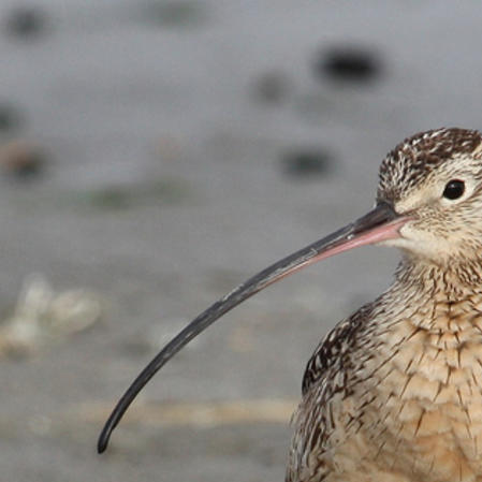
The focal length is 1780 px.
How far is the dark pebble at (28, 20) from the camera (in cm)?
1209.4
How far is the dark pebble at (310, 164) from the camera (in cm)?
1046.1
